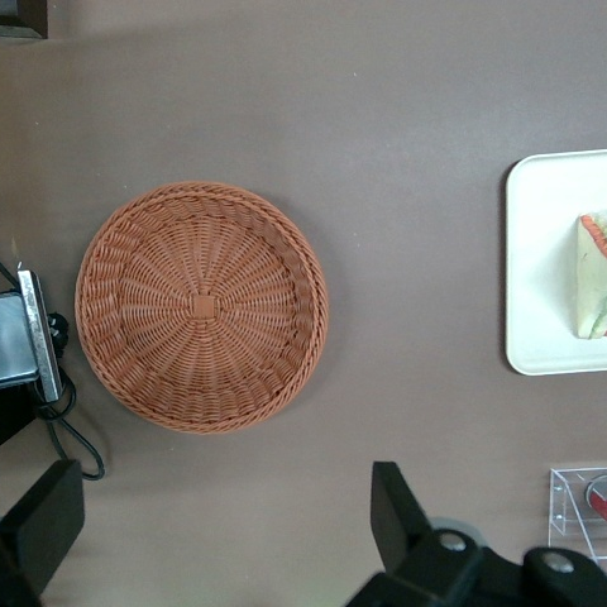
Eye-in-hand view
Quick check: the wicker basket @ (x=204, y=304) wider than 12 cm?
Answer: Yes.
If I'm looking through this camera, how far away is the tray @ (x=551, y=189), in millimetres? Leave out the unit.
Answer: 572
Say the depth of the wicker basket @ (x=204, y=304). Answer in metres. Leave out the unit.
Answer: 0.597
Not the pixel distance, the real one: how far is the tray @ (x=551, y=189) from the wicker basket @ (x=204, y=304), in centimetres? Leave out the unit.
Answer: 43.3
